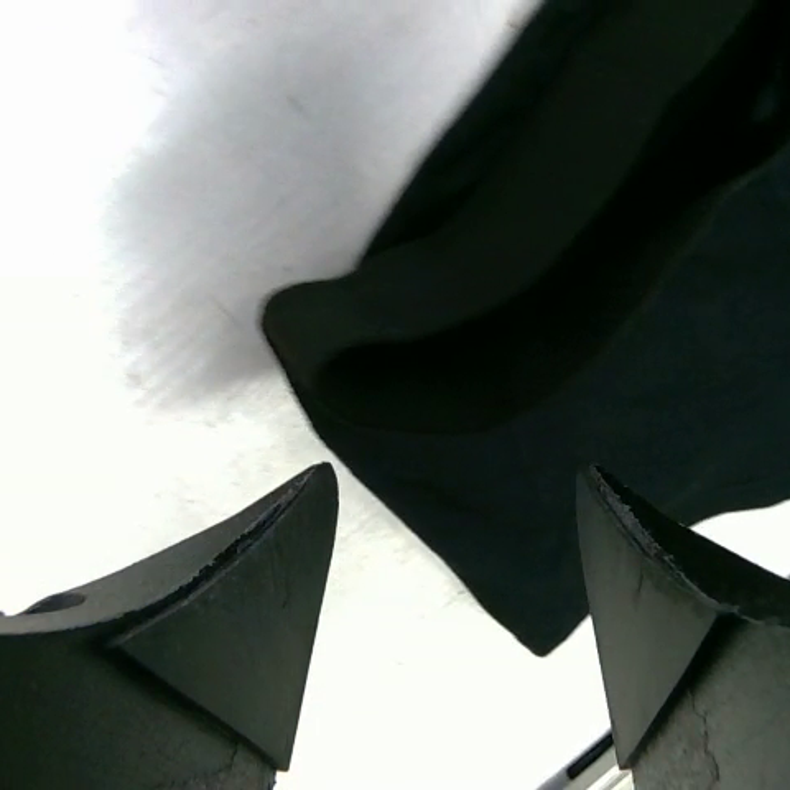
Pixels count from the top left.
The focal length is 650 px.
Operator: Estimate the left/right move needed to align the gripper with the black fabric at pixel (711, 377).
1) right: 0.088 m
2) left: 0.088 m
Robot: 1
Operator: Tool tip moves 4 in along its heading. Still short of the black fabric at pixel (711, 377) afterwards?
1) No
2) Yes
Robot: 1
